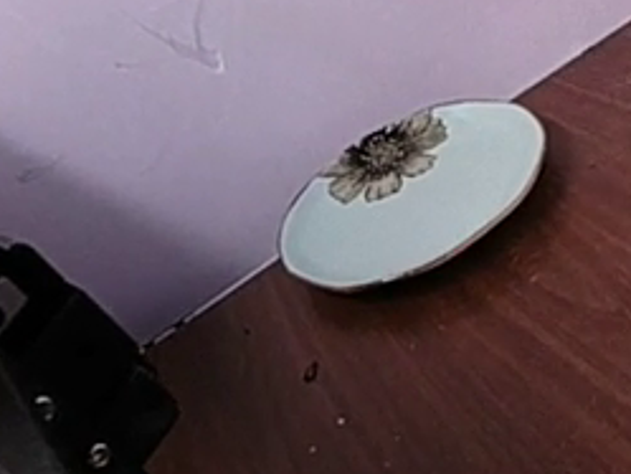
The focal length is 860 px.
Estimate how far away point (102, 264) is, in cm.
68.1
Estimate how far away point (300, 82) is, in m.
0.67
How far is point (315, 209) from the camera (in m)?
0.63
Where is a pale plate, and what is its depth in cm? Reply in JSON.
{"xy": [414, 186], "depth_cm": 60.5}
